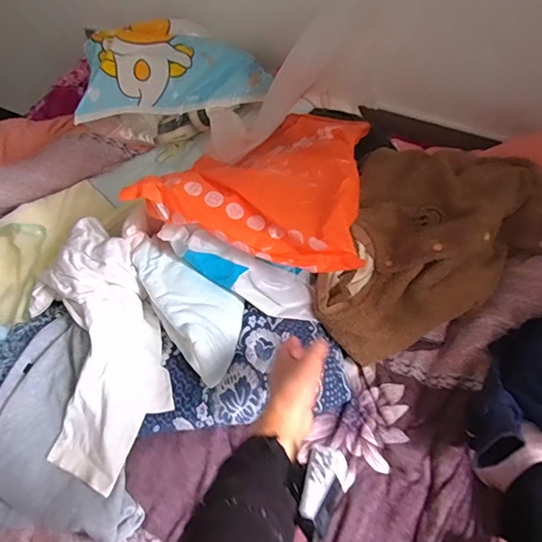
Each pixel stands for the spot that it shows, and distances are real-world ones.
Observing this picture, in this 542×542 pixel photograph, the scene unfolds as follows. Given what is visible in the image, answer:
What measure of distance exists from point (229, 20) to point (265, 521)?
131.9 cm

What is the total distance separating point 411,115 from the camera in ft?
3.31

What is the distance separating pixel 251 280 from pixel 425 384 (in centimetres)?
31.0

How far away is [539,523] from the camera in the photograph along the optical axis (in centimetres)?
54.9

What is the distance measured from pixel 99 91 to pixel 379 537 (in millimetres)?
874

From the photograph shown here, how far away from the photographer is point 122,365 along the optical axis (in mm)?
665

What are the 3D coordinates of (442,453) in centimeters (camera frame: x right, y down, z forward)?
(24.0, 25.6, 66.3)

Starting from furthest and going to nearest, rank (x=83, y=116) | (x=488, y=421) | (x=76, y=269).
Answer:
(x=83, y=116)
(x=76, y=269)
(x=488, y=421)

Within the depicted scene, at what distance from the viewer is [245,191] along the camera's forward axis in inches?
27.96

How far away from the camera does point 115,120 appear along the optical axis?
979 mm

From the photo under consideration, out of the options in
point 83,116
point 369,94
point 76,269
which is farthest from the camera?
point 369,94

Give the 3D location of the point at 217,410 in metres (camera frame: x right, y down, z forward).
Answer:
(-0.076, 0.201, 0.679)

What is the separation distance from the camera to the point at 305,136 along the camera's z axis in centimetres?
87.6

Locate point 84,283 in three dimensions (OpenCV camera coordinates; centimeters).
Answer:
(-29.0, 2.0, 73.4)

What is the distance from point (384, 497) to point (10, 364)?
1.914ft

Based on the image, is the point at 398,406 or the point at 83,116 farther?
the point at 83,116

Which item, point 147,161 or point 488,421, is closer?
point 488,421

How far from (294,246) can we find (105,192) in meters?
0.50

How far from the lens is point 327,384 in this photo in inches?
27.18

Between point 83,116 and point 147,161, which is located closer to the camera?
point 83,116

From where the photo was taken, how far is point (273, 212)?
69.3cm

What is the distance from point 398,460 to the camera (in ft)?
2.19

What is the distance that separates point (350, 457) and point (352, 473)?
21 mm
